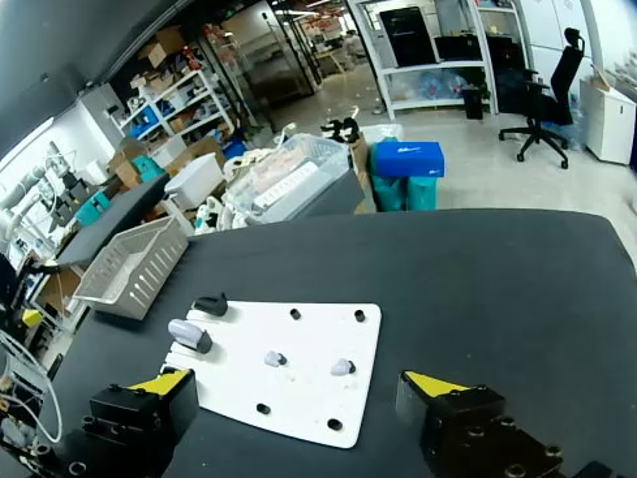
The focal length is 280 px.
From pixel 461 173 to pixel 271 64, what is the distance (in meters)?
4.643

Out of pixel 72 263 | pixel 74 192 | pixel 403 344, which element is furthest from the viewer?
pixel 72 263

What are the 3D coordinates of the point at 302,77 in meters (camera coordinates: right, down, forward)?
(-0.248, -3.235, 4.792)

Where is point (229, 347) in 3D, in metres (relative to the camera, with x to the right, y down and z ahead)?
(-0.115, 0.139, 0.323)

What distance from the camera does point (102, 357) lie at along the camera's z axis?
40.9 centimetres

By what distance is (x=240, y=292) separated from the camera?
405mm

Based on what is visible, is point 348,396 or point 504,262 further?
point 504,262

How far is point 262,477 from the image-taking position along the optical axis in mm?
191

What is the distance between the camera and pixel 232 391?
27.3cm

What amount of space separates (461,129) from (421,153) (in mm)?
1471

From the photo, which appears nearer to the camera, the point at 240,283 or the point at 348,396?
the point at 348,396

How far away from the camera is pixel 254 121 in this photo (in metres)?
3.625

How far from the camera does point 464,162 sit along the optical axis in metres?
1.823

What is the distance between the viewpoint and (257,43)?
4.349 metres

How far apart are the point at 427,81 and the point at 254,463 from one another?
3247 mm

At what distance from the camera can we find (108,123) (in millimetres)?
3618

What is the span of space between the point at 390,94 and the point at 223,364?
3209 mm

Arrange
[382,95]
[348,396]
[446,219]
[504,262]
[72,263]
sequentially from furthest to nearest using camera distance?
[382,95], [72,263], [446,219], [504,262], [348,396]

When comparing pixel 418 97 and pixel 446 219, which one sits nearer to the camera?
pixel 446 219

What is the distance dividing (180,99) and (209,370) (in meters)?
3.910

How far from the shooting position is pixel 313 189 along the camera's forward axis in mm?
763

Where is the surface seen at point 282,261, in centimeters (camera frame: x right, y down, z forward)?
(-5.7, 3.4, 42.6)

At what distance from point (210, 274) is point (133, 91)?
208.06 inches
